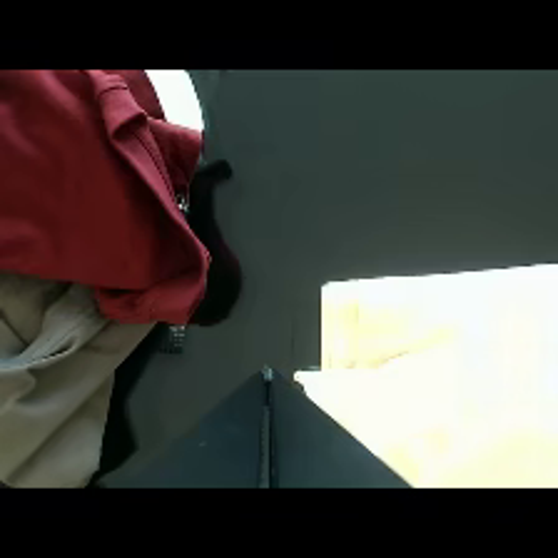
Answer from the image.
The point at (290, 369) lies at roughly 43.4 cm from the camera.
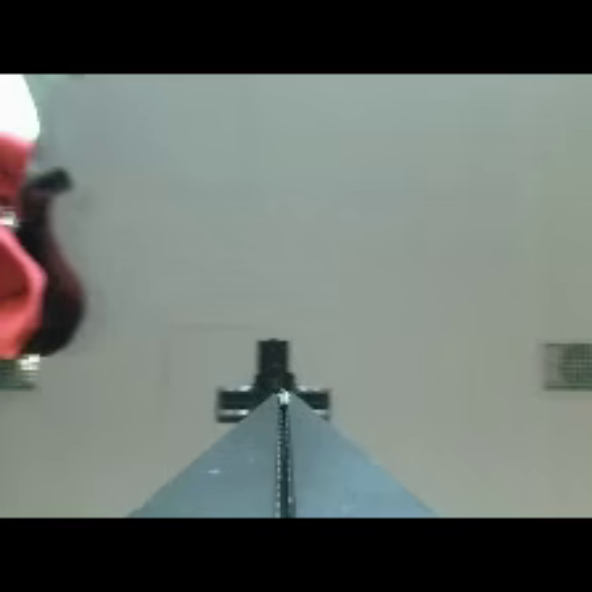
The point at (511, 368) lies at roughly 42.8 cm from the camera.
